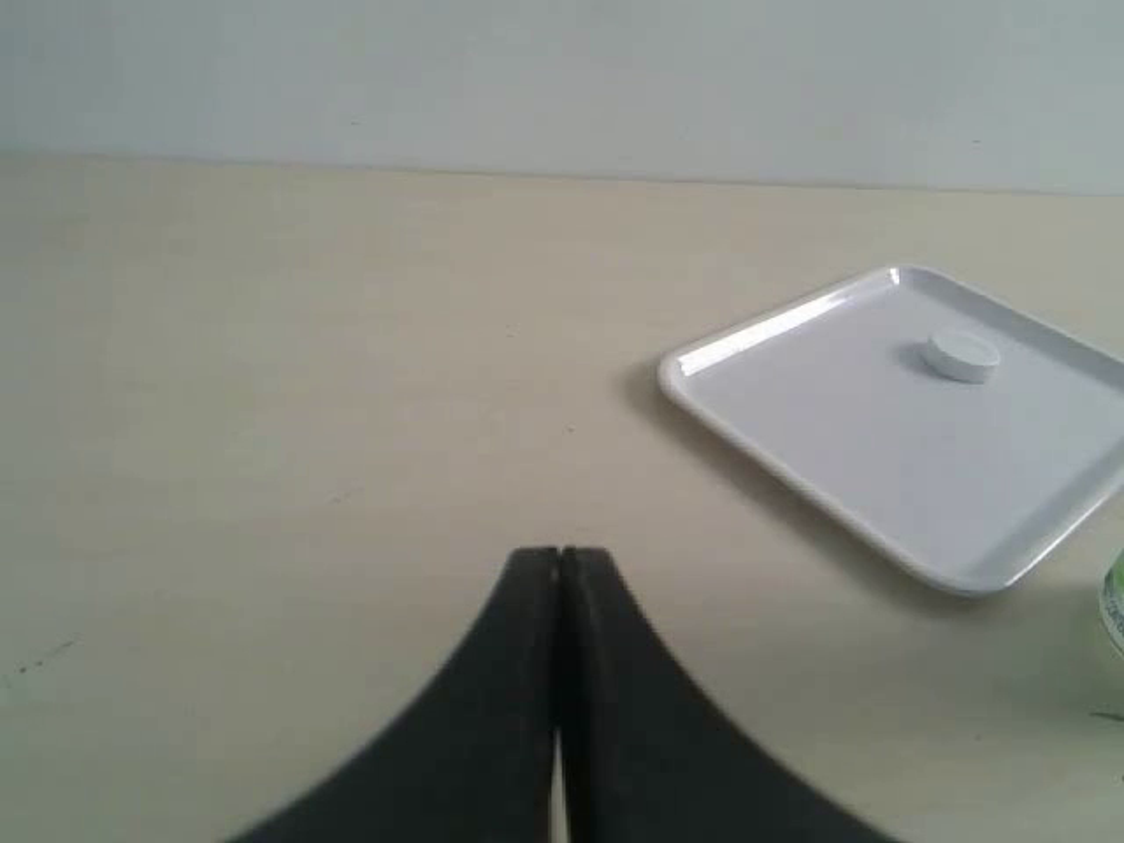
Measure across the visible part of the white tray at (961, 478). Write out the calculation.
Actual span: about 19.9 cm
Edges: (793, 306), (1085, 517)
Span in the image = sqrt((1085 - 793)^2 + (517 - 306)^2) = 360 px
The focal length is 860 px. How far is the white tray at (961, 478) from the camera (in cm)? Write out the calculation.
Depth = focal length * actual span / span in the image = 860 * 19.9 / 360 = 47.5 cm
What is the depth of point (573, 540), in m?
0.375
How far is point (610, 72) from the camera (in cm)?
66.5
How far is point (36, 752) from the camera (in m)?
0.281
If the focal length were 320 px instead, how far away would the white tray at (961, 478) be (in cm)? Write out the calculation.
Depth = focal length * actual span / span in the image = 320 * 19.9 / 360 = 17.7 cm
